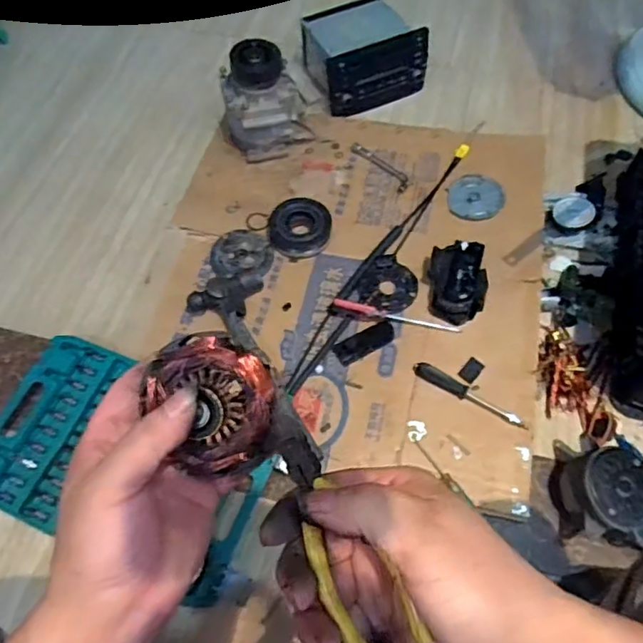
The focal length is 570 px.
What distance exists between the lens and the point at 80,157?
1137mm

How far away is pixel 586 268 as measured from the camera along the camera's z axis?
95.2 cm

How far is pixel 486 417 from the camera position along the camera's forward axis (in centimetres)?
80.1

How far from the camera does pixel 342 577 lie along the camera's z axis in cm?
27.0

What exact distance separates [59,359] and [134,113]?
593 millimetres

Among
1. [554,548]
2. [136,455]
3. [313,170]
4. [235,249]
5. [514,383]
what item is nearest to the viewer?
[136,455]

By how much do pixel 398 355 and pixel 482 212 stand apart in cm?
32.5

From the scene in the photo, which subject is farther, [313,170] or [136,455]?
[313,170]

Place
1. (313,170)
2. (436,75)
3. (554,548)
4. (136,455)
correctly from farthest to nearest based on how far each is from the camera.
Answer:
(436,75)
(313,170)
(554,548)
(136,455)

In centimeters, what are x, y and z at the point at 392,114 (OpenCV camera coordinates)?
(14.6, -42.6, 116.1)

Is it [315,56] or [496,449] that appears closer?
[496,449]

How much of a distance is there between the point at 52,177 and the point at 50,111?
215 mm

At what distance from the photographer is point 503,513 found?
727mm

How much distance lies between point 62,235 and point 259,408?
895 millimetres

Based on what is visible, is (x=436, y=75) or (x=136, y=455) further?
(x=436, y=75)

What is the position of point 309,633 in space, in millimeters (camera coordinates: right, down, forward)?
(-5, 133, 241)

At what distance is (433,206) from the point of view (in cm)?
100.9

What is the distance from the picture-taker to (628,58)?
3.812 feet

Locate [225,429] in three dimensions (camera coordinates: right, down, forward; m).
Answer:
(-0.051, 0.058, 0.301)

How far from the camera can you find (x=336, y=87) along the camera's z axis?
3.663 feet

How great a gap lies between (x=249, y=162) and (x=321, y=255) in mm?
279

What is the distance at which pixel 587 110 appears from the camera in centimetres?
114.9

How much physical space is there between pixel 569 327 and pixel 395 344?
0.278 metres
